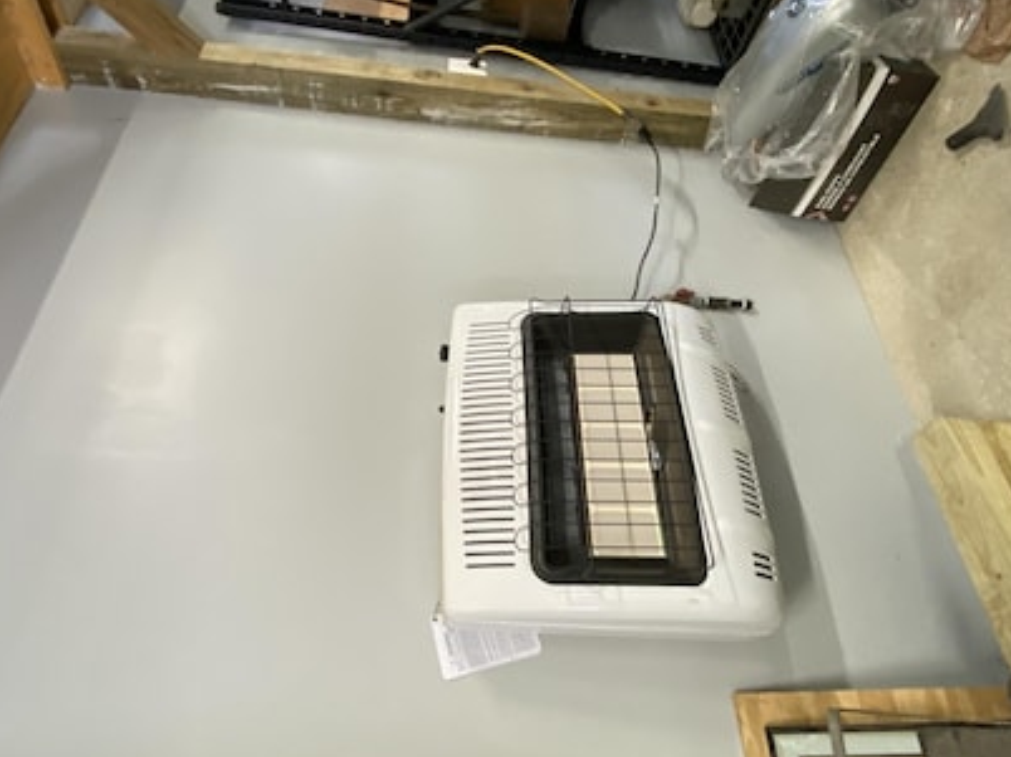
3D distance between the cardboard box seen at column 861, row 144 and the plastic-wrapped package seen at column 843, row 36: 0.23 m
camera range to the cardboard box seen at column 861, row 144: 1.90 m
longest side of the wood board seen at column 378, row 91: 1.56 m
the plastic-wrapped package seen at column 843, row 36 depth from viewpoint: 1.79 m
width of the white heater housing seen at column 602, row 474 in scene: 0.70 m
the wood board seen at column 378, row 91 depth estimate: 2.16 m
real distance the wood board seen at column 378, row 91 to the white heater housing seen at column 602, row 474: 1.15 m
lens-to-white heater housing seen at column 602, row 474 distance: 1.54 m
